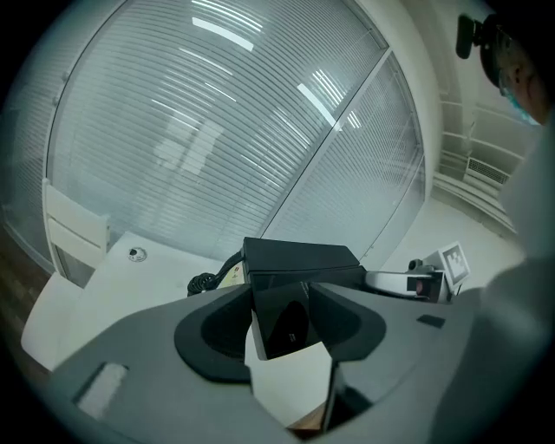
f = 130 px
### Let me know the depth of the point at (x=222, y=162).
[1] 0.852m
[2] 0.269m
[3] 0.580m
[4] 0.395m
4

### Let me know the depth of the point at (x=349, y=186).
[1] 0.661m
[2] 0.424m
1

### Let me know the depth of the point at (x=355, y=249).
[1] 0.637m
[2] 0.397m
[3] 1.636m
[4] 1.021m
4

### Let me know the depth of the point at (x=160, y=170).
[1] 0.110m
[2] 0.064m
[3] 0.187m
[4] 0.318m
4

### Let me know the depth of the point at (x=322, y=136).
[1] 1.304m
[2] 0.279m
[3] 0.466m
[4] 0.780m
3

### Let me know the depth of the point at (x=296, y=167).
[1] 0.908m
[2] 0.156m
[3] 0.281m
[4] 0.505m
4

### Depth estimate for the point at (x=216, y=114), please.
[1] 0.312m
[2] 0.634m
1

### Distance from the point at (x=216, y=114) to the point at (x=322, y=136)?
[1] 0.217m
[2] 0.400m
2

